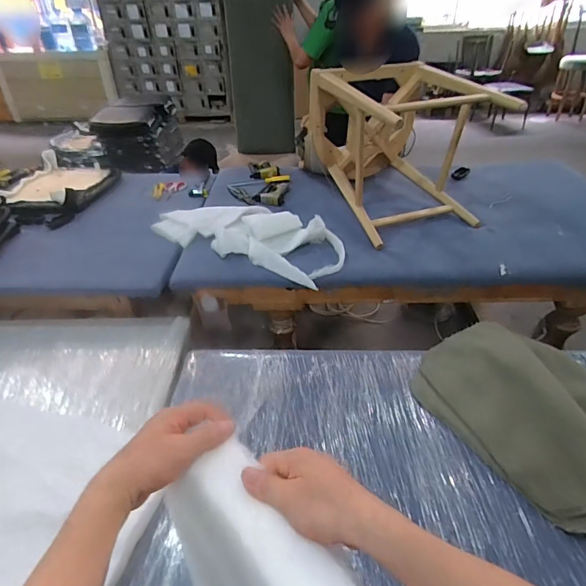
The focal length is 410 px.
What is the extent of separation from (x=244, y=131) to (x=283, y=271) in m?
1.78

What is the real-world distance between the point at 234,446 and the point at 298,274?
0.85 metres

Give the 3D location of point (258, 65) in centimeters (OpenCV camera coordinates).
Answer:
(-20.9, -137.4, 246.3)

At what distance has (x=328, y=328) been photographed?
7.231ft

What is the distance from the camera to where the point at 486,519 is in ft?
2.65

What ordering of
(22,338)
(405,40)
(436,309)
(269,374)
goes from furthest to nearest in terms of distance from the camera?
1. (436,309)
2. (405,40)
3. (22,338)
4. (269,374)

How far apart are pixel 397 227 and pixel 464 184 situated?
1.756 ft

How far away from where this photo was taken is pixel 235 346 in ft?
6.83

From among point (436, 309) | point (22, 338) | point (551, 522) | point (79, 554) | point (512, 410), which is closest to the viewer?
point (79, 554)

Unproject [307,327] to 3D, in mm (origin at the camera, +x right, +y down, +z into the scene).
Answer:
(82, 192, 2269)

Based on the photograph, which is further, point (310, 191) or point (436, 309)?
point (436, 309)

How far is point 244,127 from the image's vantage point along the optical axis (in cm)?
269.0

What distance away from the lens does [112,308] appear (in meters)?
1.39

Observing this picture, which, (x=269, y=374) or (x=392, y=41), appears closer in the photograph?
(x=269, y=374)

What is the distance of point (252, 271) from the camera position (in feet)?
4.38

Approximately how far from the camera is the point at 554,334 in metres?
1.42

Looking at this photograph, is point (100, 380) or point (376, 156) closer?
point (100, 380)

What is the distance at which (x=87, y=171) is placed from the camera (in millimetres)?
1951

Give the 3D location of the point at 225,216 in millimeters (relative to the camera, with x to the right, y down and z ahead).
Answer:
(-248, -280, 1493)

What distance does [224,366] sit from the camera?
114.3 centimetres

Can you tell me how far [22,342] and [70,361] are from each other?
0.22m

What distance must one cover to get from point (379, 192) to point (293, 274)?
0.80 metres

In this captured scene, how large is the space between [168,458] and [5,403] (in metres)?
0.92
